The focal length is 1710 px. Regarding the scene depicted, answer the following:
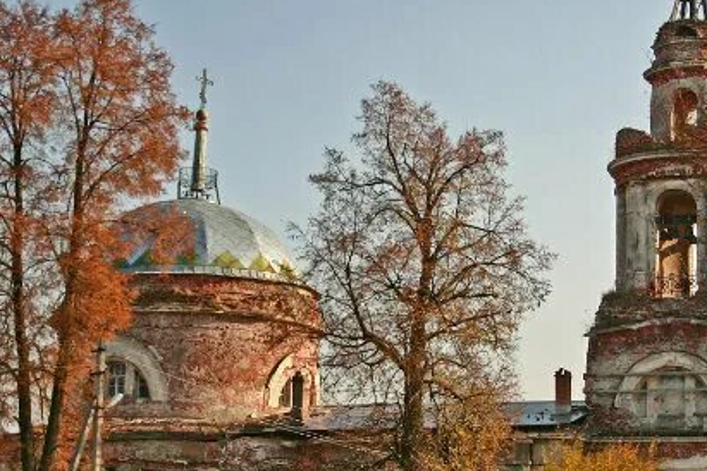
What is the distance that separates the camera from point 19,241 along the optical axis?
2465 cm

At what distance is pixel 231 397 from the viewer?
39.8 meters

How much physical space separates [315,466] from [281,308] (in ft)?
26.4

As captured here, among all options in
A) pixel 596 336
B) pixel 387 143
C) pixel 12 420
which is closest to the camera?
pixel 12 420

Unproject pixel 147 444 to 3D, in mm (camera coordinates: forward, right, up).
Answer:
(37944, -4549, -4605)

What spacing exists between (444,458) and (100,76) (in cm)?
853

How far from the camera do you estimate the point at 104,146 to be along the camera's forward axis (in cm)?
2589

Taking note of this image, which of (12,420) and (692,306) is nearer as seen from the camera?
(12,420)

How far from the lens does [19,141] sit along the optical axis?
1003 inches

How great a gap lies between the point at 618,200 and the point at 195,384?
35.4ft

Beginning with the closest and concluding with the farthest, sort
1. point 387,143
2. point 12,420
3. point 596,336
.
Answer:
point 12,420 → point 387,143 → point 596,336

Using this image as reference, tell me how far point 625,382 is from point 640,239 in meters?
2.98

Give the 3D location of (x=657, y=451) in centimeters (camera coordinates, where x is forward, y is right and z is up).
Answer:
(3404, 605, -429)

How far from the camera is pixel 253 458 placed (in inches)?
1484

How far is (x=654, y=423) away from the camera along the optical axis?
3438cm

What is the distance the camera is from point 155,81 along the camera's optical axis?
86.3 ft

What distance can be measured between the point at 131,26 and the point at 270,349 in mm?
6898

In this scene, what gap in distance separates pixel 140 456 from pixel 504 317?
1217 centimetres

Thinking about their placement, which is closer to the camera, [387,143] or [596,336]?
[387,143]

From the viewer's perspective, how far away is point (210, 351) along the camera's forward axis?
39.9 m

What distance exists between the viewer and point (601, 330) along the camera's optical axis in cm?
3479

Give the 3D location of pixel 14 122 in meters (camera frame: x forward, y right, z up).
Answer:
(25.42, -5.02, 1.67)

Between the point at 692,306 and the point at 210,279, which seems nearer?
the point at 692,306
